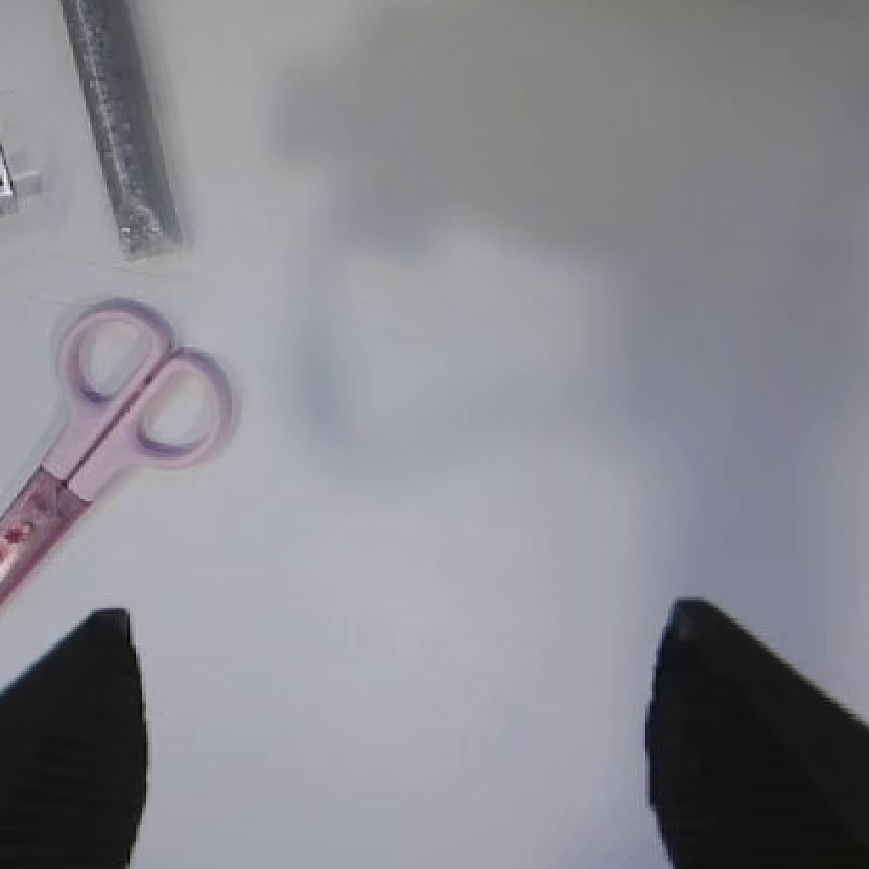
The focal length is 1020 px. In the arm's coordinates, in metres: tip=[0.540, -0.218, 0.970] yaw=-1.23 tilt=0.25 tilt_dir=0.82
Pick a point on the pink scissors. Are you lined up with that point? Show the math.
Pink scissors: at (74, 479)
Going straight down, the gripper lands at: (452, 384)
Error right in the picture ≈ -0.111 m
Error up in the picture ≈ -0.029 m
Picture right, in the arm's axes = (cos(yaw), sin(yaw)) = (cos(-1.23), sin(-1.23)) = (0.334, -0.942)
Picture up, in the arm's axes = (-sin(yaw), cos(yaw)) = (0.942, 0.334)
Move = error right × picture right + error up × picture up = -0.111 × (0.334, -0.942) + (-0.029) × (0.942, 0.334) = (-0.064, 0.095) m
Target = tip + move = (0.540, -0.218) + (-0.064, 0.095) = (0.476, -0.123) m
Length of the move = √((-0.064)² + 0.095²) = 0.115 m
Lined up (within 0.02 m)? 0.115 ≥ 0.02, so no
